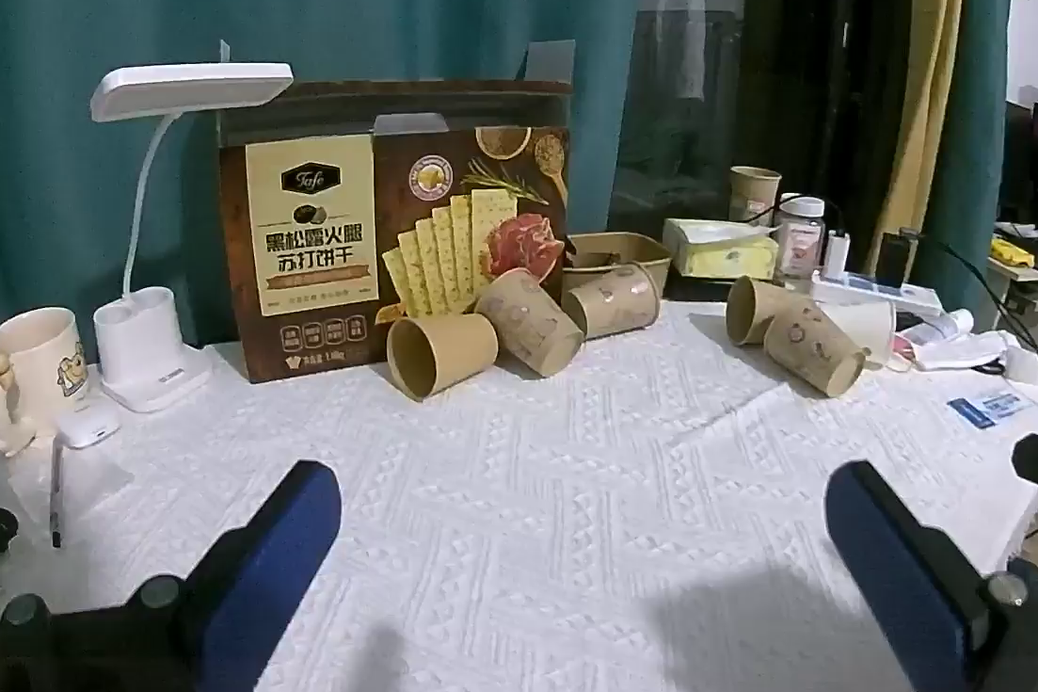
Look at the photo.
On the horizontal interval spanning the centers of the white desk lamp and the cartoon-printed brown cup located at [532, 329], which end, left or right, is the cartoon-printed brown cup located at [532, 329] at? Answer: right
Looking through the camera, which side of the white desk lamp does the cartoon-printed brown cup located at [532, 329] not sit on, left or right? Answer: left
